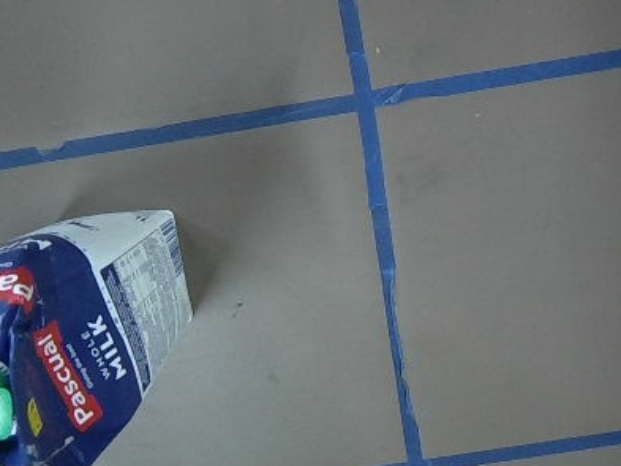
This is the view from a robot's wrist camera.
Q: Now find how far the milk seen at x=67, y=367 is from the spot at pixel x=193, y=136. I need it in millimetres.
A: 169 mm.
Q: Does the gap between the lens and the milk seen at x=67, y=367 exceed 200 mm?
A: Yep.
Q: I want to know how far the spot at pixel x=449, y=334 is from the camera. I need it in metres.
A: 0.447 m.
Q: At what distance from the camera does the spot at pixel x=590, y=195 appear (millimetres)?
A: 419 mm.
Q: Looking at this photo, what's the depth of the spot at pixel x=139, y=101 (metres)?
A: 0.420 m.
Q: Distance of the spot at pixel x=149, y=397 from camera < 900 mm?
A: Yep.
